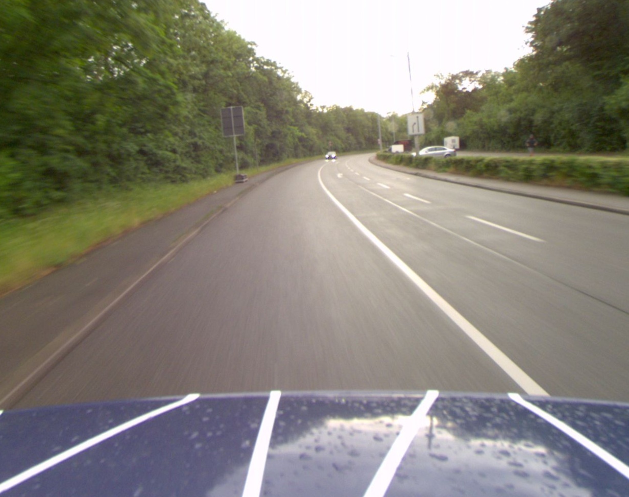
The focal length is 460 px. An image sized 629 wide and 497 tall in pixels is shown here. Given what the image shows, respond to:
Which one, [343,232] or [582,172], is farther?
[582,172]

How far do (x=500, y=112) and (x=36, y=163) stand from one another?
2519 inches

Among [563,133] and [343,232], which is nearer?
[343,232]

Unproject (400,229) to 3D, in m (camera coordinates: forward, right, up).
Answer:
(10.06, 1.73, 0.45)

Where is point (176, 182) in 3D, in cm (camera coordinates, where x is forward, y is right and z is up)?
(2355, -733, 344)

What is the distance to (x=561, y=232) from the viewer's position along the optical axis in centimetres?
940

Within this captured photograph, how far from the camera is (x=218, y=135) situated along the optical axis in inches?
1127

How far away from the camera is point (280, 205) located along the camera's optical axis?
15.1m

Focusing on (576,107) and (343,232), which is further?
(576,107)

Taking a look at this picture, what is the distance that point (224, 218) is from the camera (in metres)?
12.2

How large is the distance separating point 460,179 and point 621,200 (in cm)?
1036

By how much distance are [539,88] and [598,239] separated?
58497mm

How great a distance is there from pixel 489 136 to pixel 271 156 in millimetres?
34908

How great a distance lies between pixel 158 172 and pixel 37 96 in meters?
10.8

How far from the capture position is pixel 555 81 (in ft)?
178

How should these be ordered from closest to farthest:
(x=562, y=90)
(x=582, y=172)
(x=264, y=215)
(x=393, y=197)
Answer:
(x=264, y=215) < (x=582, y=172) < (x=393, y=197) < (x=562, y=90)

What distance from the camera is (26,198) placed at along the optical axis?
10.5 m

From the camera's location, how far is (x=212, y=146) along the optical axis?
27.2 metres

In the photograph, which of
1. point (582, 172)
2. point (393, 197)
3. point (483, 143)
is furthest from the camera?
point (483, 143)

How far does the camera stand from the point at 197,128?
2724 centimetres

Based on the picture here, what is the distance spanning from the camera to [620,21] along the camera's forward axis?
34047 mm

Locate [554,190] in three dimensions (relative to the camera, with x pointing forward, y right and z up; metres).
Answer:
(15.64, 7.67, 1.97)

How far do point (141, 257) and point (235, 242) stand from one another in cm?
200
